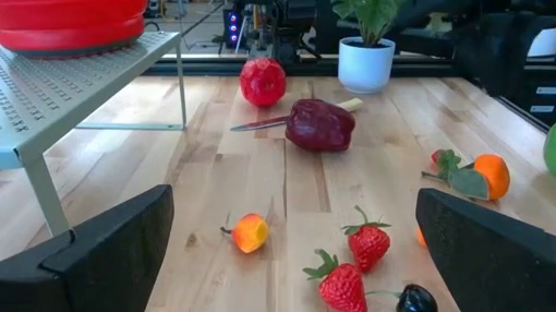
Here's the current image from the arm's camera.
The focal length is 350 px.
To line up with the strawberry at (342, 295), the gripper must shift right.
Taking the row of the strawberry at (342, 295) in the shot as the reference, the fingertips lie above it.
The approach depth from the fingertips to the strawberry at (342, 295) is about 9.0 centimeters.
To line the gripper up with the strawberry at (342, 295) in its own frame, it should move 4.2 centimeters right and 12.3 centimeters down.
